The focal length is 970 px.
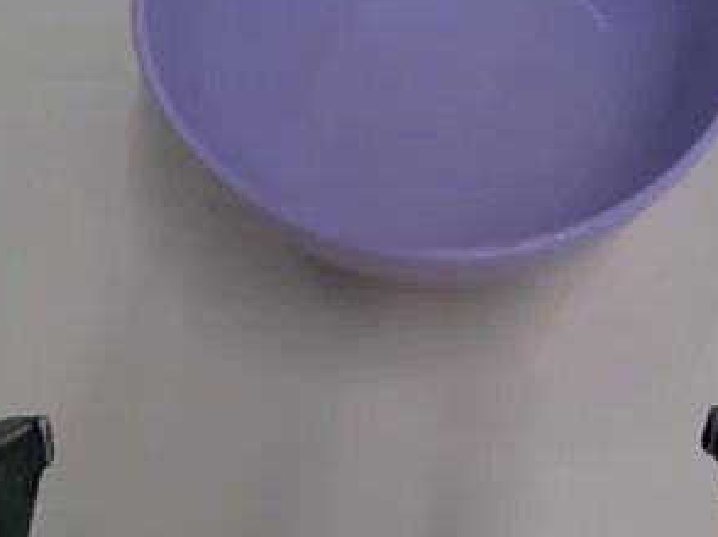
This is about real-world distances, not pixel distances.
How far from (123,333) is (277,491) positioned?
5.7 cm

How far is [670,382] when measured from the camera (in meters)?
0.231

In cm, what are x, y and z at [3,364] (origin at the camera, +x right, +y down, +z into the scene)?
(-8.7, 2.4, 23.3)

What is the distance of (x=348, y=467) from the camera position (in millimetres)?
225

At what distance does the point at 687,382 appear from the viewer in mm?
231

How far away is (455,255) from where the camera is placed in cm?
18.7

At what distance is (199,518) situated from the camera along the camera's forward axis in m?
0.220

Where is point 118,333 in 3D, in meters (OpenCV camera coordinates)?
(-0.060, 0.016, 0.240)

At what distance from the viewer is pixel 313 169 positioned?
0.815 ft

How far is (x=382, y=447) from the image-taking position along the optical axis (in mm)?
227

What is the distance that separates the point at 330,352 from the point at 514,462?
0.052 metres

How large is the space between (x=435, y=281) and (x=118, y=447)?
0.087 m

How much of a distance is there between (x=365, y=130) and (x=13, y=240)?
96 millimetres

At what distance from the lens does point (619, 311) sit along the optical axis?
240mm

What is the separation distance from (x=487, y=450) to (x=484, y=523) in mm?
18

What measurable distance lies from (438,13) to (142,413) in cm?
13.6

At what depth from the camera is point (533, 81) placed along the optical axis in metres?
0.264

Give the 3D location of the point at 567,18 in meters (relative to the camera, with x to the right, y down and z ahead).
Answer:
(0.057, -0.068, 0.271)
